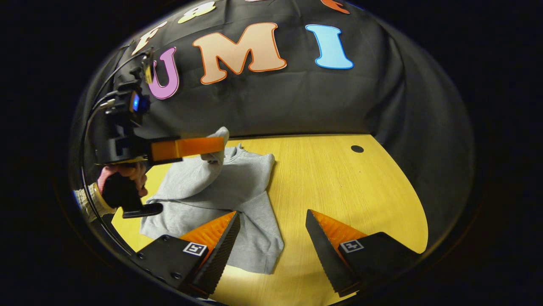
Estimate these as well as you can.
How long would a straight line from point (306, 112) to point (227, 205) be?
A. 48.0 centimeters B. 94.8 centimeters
A
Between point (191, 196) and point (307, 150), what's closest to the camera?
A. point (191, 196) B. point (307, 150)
A
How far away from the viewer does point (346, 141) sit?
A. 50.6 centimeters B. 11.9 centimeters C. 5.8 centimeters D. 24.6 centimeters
A
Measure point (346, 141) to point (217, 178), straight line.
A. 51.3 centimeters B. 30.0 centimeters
A
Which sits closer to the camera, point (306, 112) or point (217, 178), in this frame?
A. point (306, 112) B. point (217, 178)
B
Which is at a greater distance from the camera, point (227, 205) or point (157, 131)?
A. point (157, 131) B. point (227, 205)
A
